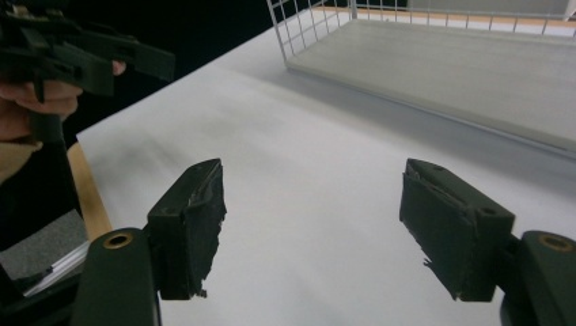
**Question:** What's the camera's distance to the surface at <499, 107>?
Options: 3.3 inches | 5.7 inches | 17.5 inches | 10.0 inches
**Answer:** 10.0 inches

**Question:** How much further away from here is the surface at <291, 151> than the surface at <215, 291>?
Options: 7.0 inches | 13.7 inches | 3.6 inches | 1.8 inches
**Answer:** 3.6 inches

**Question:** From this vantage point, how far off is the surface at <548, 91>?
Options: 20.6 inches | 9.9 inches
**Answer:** 9.9 inches

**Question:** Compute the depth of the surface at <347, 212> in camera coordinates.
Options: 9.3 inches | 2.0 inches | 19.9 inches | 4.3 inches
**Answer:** 9.3 inches

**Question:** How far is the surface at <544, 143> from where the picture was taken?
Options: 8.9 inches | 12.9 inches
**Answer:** 8.9 inches

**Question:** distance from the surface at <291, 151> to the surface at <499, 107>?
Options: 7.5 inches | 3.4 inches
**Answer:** 7.5 inches

